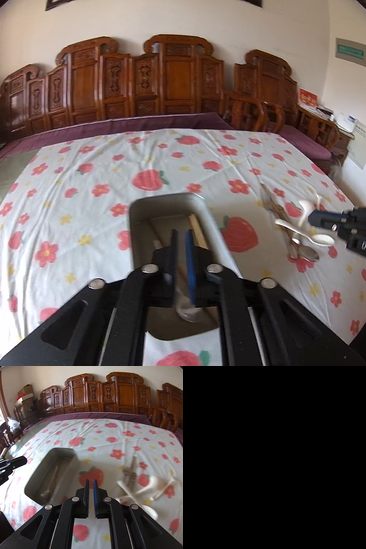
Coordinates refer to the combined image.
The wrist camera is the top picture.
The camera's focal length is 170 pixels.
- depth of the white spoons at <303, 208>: 32.2 centimeters
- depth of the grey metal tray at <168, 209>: 29.8 centimeters
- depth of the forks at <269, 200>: 36.5 centimeters
